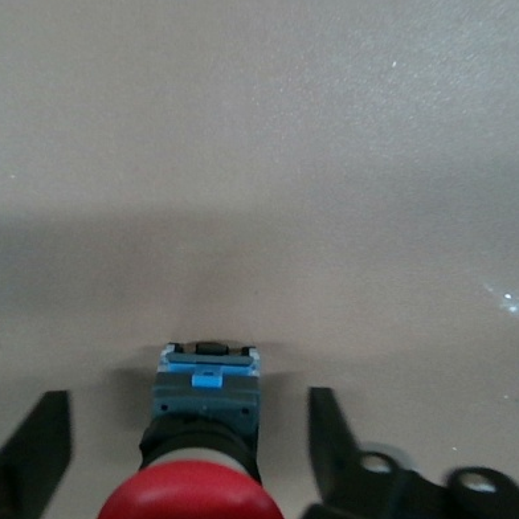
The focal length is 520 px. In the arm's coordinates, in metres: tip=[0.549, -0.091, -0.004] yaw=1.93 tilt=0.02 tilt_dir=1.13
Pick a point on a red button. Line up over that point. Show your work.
Red button: at (200, 475)
Spot straight below the gripper: (191, 403)
Offset right in the image ~ 0.006 m
Offset up in the image ~ 0.020 m (measured parallel to the ground, though from here the point appears below the landing spot)
Image right, in the arm's axes = (cos(yaw), sin(yaw)) = (cos(1.93), sin(1.93)) = (-0.352, 0.936)
Image up, in the arm's axes = (-sin(yaw), cos(yaw)) = (-0.936, -0.352)
Move = offset right * image right + offset up * image up = 0.006 * (-0.352, 0.936) + 0.020 * (-0.936, -0.352) = (-0.021, -0.001) m
New position = tip + move = (0.549, -0.091) + (-0.021, -0.001) = (0.528, -0.092) m
Length of the move = sqrt((-0.021)**2 + (-0.001)**2) = 0.021 m
Lined up already (within 0.02 m)? 0.021 >= 0.02, so no
